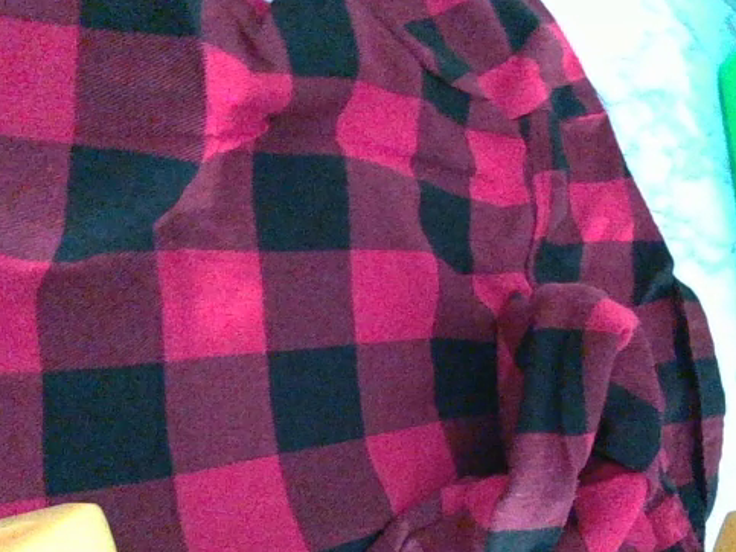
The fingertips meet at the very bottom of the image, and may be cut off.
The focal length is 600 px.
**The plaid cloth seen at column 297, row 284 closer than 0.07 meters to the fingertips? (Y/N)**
N

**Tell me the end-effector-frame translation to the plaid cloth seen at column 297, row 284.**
0.048 meters to the left; 0.022 meters down; 0.155 meters forward

